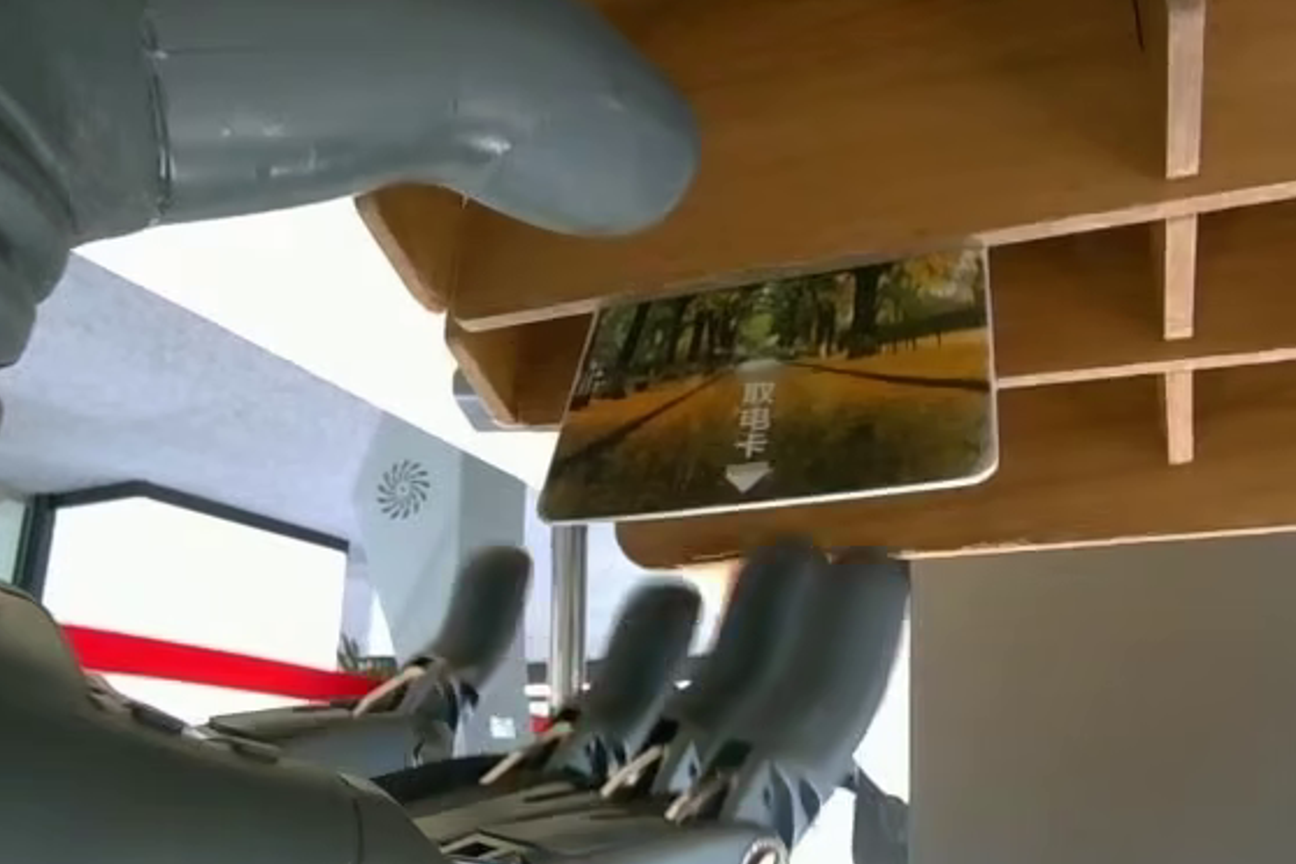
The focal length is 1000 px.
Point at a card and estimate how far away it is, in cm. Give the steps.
Position in the image: (795, 389)
Opposite edges: (568, 411), (990, 364)
Apparent size = √((990 - 568)² + (411 - 364)²) = 425 px
True size ≈ 5.3 cm
Distance from the camera = focal length × true size / apparent size = 1000 × 5.3 / 425 = 12.5 cm
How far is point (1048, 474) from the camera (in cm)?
16.1
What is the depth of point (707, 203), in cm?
14.1
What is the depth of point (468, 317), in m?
0.151
